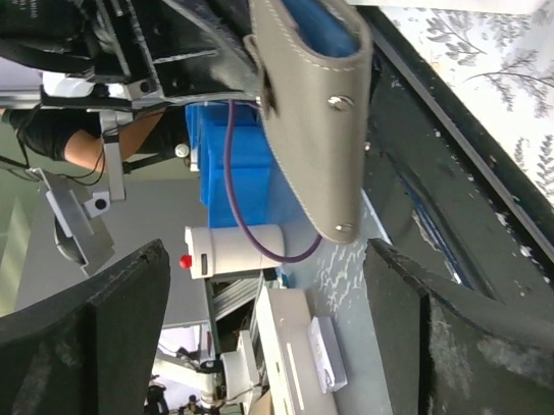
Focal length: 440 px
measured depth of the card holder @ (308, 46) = 13.9cm
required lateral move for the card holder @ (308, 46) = Right
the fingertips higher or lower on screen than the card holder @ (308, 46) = Lower
